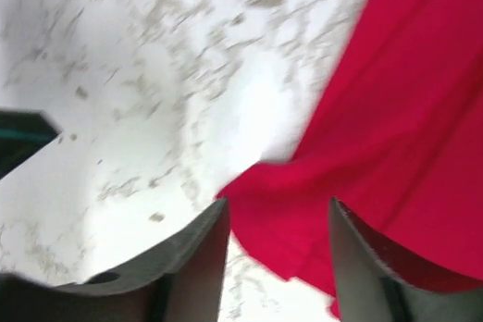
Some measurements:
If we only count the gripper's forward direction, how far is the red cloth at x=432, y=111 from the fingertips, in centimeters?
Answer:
around 7.3 centimeters
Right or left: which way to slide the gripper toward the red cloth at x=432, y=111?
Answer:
right
